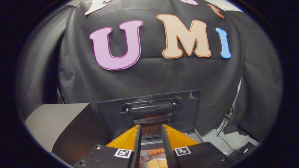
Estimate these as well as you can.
Input: Which of the point at (202, 58) or the point at (191, 106) is the shorter distance from the camera? Use a full sentence.
Output: Of the point at (202, 58) and the point at (191, 106), the lower depth value goes to the point at (191, 106).
Input: Which of the point at (95, 96) or the point at (122, 56) is the shorter distance from the camera? Use a full sentence.
Output: Of the point at (95, 96) and the point at (122, 56), the lower depth value goes to the point at (122, 56).
Input: Which of the point at (198, 103) or the point at (189, 48) is the shorter distance from the camera? Use a full sentence.
Output: Of the point at (198, 103) and the point at (189, 48), the lower depth value goes to the point at (198, 103).
Input: Please report the distance between the lens and the point at (87, 74). Use m. Use a full sentence.
Output: Relative to the camera, the point at (87, 74) sits at a depth of 0.461 m.
Input: For the log: distance between the point at (95, 96) and the point at (189, 48)? Use m. Use a full sentence.
Output: The distance from the point at (95, 96) to the point at (189, 48) is 0.647 m.
